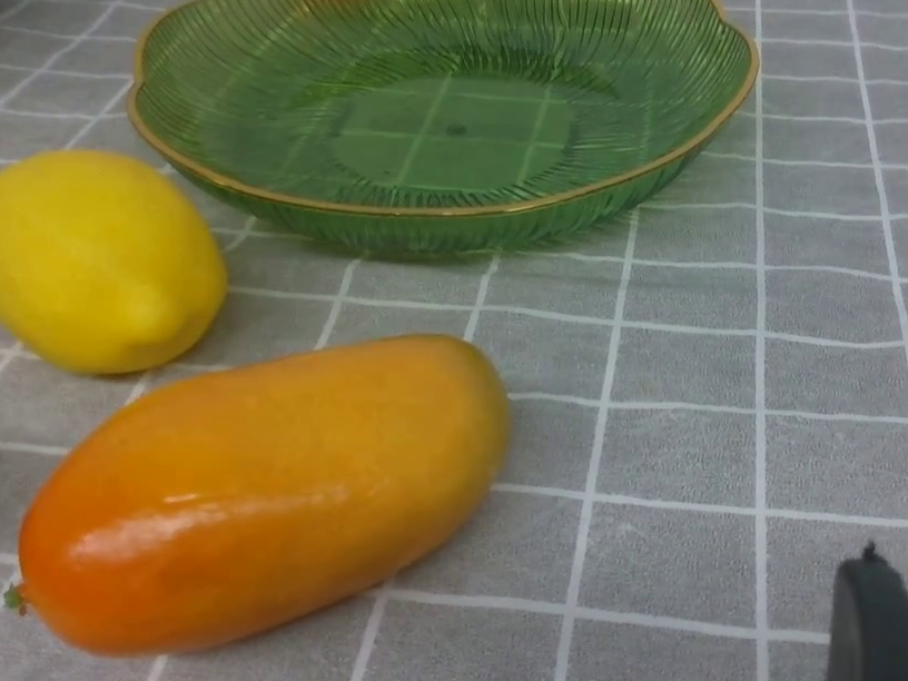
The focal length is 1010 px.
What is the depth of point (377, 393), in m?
0.240
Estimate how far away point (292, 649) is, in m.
0.248
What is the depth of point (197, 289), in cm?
30.1
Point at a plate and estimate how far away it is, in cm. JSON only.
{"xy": [431, 114], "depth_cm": 44.4}
